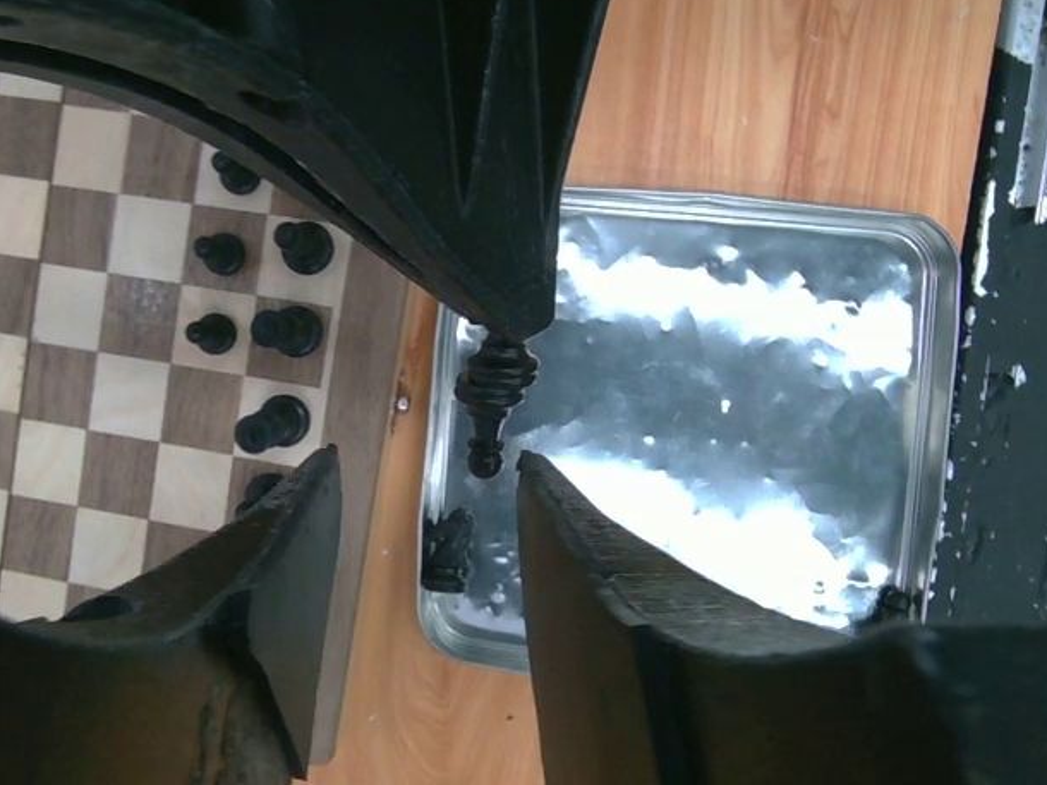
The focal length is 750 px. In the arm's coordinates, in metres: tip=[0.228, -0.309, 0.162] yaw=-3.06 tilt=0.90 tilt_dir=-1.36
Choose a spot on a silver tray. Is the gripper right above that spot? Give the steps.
Silver tray: at (733, 407)
Spot straight below the gripper: (483, 425)
Error right in the image ≈ 0.095 m
Error up in the image ≈ 0.008 m
Image right, in the arm's axes = (cos(yaw), sin(yaw)) = (cos(-3.06), sin(-3.06)) = (-0.997, -0.082)
Image up, in the arm's axes = (-sin(yaw), cos(yaw)) = (0.082, -0.997)
Move = error right · image right + error up · image up = 0.095 · (-0.997, -0.082) + 0.008 · (0.082, -0.997) = (-0.094, -0.016) m
Target = tip + move = (0.228, -0.309) + (-0.094, -0.016) = (0.134, -0.325) m
Distance to move = √((-0.094)² + (-0.016)²) = 0.095 m
Lined up (within 0.02 m)? 0.095 ≥ 0.02, so no
